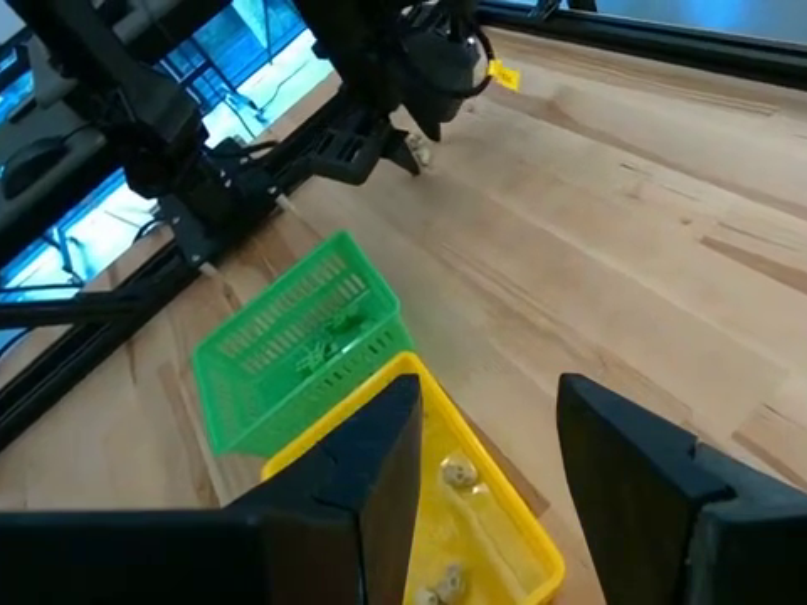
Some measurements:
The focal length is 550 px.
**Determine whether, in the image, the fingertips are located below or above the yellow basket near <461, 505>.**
above

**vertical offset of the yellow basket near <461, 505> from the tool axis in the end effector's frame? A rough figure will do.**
6 in down

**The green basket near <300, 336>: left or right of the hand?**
left

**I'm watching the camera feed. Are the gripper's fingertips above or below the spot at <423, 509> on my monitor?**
above

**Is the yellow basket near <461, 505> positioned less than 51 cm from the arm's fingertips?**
yes

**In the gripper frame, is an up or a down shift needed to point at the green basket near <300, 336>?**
down

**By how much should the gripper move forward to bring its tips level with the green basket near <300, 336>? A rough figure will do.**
12 in

